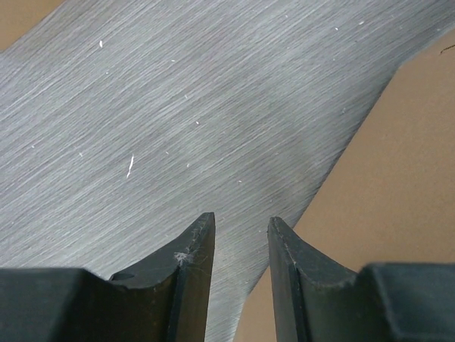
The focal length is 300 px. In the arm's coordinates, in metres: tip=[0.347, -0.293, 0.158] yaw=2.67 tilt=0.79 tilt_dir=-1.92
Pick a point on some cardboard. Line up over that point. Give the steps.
Cardboard: at (19, 14)
Where the gripper would land: (257, 186)
Offset right in the picture ≈ -0.224 m
Offset up in the picture ≈ 0.157 m
Picture right, in the arm's axes = (cos(yaw), sin(yaw)) = (cos(2.67), sin(2.67)) = (-0.891, 0.454)
Picture up, in the arm's axes = (-sin(yaw), cos(yaw)) = (-0.454, -0.891)
Move = offset right * picture right + offset up * picture up = -0.224 * (-0.891, 0.454) + 0.157 * (-0.454, -0.891) = (0.128, -0.242) m
Target = tip + move = (0.347, -0.293) + (0.128, -0.242) = (0.475, -0.535) m
Distance to move = sqrt(0.128^2 + (-0.242)^2) = 0.274 m
Lined up to begin with (within 0.02 m)? 0.274 >= 0.02, so no
